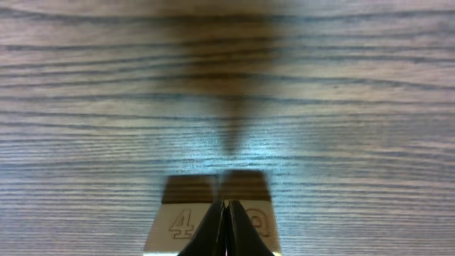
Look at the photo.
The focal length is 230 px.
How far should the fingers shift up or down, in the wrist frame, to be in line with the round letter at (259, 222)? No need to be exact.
down by 18 millimetres

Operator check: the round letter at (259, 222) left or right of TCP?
right

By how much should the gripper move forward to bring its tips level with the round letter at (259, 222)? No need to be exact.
11 millimetres

